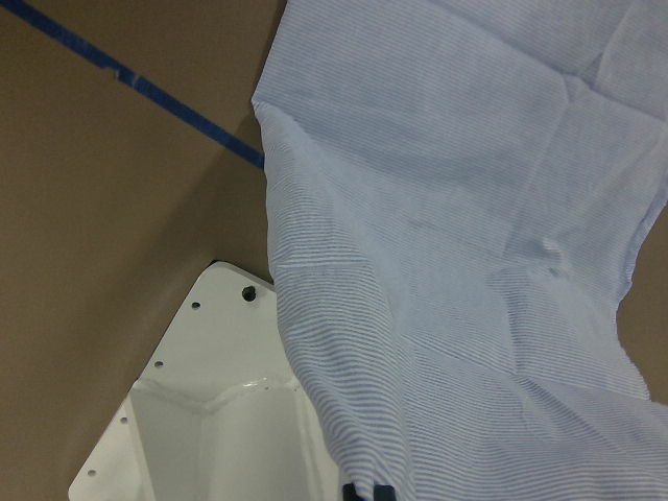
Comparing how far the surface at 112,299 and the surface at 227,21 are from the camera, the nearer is the surface at 227,21.
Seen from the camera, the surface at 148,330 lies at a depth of thirty-nine centimetres.
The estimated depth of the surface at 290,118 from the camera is thirty-five centimetres.
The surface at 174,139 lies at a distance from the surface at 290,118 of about eight centimetres.
